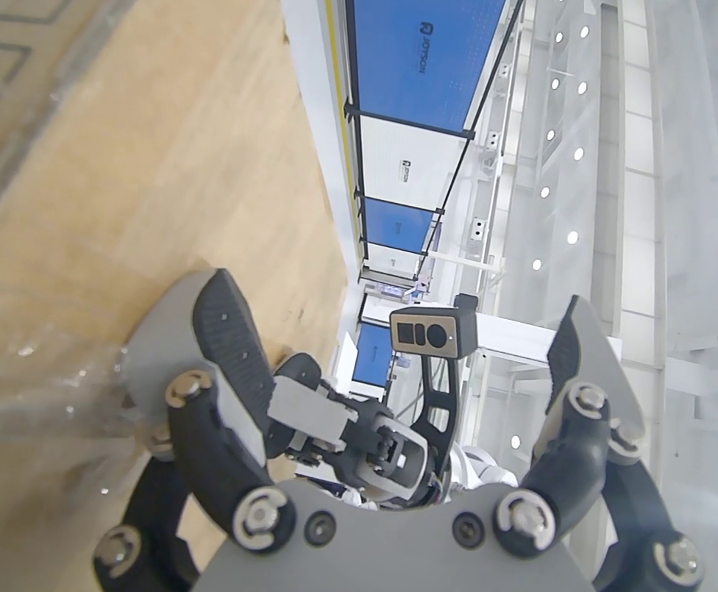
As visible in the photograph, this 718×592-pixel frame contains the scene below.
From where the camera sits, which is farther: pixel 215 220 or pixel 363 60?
pixel 363 60

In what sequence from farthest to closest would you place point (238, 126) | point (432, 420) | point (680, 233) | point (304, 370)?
1. point (680, 233)
2. point (432, 420)
3. point (304, 370)
4. point (238, 126)

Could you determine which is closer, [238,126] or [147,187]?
[147,187]

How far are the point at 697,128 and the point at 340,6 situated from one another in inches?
175.29

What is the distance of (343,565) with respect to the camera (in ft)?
0.18

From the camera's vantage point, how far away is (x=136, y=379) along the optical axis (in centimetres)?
8.5

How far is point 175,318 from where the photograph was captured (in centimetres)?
9.0

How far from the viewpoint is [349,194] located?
392.4cm

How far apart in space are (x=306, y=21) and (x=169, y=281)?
237.8 cm

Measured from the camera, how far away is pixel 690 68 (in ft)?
12.07

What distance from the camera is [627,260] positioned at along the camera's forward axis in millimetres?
4116

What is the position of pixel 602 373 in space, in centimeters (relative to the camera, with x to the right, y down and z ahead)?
(6.4, 2.1, 8.7)

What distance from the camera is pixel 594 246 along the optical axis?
471.5 cm

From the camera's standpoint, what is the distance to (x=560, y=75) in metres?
5.62

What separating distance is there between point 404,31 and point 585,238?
13.449 feet

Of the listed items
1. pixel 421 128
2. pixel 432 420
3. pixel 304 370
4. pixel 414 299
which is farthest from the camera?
pixel 414 299

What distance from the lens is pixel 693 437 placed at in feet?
11.57

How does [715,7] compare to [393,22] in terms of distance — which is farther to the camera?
[715,7]

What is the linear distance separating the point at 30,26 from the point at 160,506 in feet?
0.30

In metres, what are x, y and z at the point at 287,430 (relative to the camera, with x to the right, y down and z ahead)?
(-0.040, 0.076, 0.204)

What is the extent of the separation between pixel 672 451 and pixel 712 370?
1.12 meters

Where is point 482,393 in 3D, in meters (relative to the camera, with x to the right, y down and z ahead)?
(2.263, 1.806, 6.336)

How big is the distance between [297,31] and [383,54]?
0.80 meters
